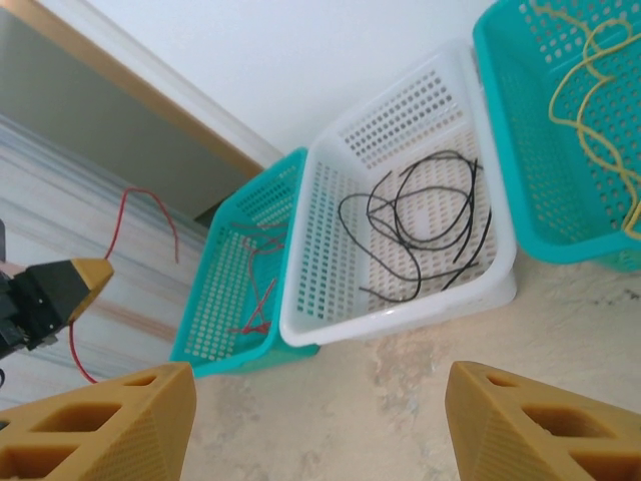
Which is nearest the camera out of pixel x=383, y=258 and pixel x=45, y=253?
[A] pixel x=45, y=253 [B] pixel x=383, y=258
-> [B] pixel x=383, y=258
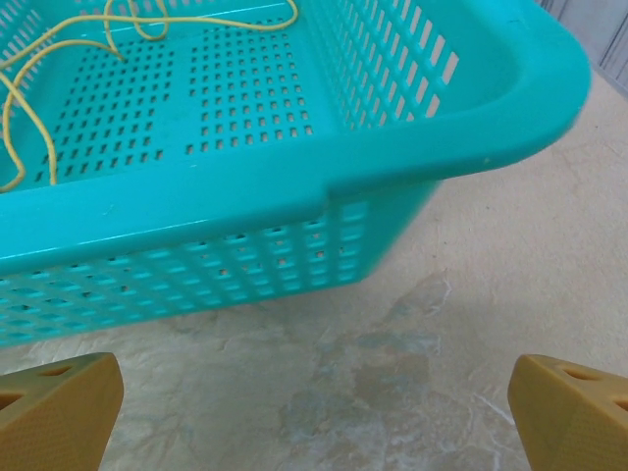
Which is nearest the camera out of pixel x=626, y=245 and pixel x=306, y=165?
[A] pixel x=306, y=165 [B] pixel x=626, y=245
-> [A] pixel x=306, y=165
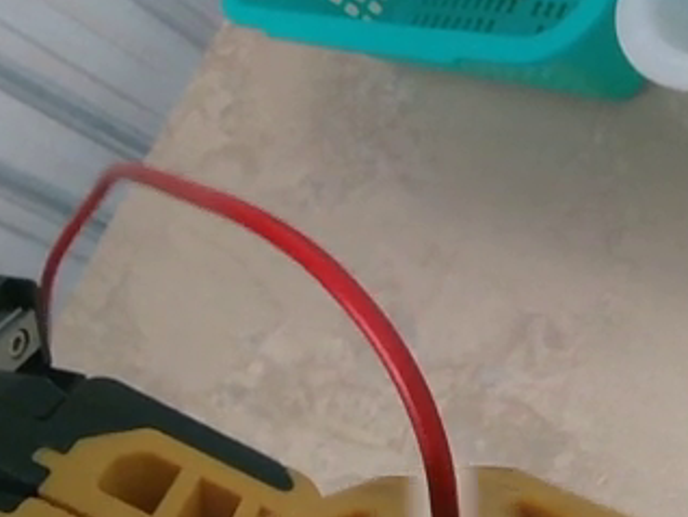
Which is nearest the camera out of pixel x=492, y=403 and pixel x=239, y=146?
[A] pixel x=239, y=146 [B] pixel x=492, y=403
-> [B] pixel x=492, y=403
